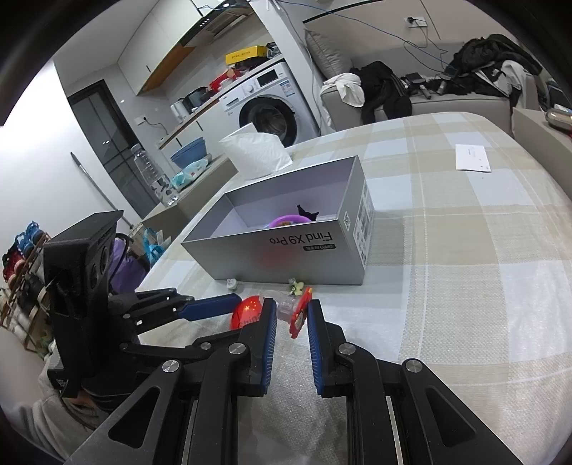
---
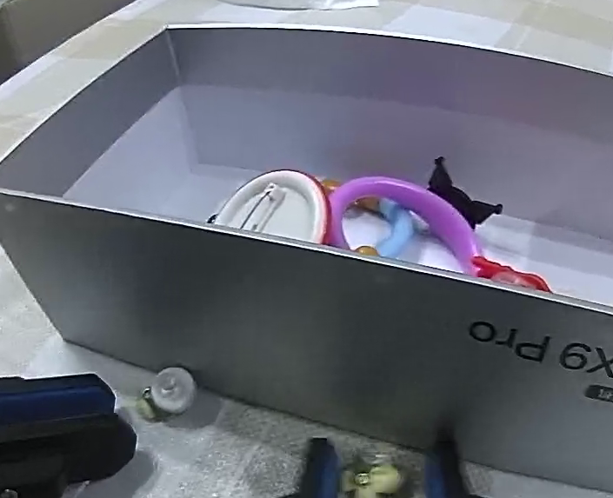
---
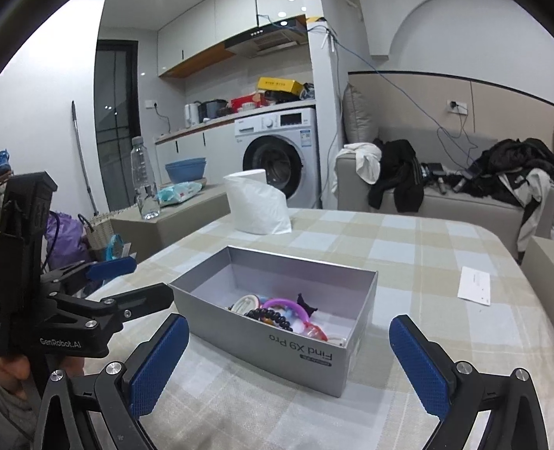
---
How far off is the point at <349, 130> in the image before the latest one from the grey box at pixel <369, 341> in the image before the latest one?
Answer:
About 0.100 m
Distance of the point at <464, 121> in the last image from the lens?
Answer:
About 1.261 m
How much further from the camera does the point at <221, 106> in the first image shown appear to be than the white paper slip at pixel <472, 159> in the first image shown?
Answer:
About 1.236 m
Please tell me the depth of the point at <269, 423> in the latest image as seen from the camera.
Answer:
About 0.131 m
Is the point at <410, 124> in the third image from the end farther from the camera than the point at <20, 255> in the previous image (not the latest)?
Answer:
Yep
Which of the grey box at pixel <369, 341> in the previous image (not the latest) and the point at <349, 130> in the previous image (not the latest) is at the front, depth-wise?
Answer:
The grey box at pixel <369, 341> in the previous image (not the latest)
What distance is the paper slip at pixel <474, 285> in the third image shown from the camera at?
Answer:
About 0.234 m
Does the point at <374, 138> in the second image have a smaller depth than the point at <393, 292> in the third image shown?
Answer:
Yep
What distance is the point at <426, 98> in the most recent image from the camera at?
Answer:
About 1.367 m
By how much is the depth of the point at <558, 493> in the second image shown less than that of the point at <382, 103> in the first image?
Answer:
0.813 m
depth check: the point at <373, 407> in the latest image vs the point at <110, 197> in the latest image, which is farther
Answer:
The point at <110, 197> in the latest image
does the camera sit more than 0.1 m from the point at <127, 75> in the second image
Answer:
Yep
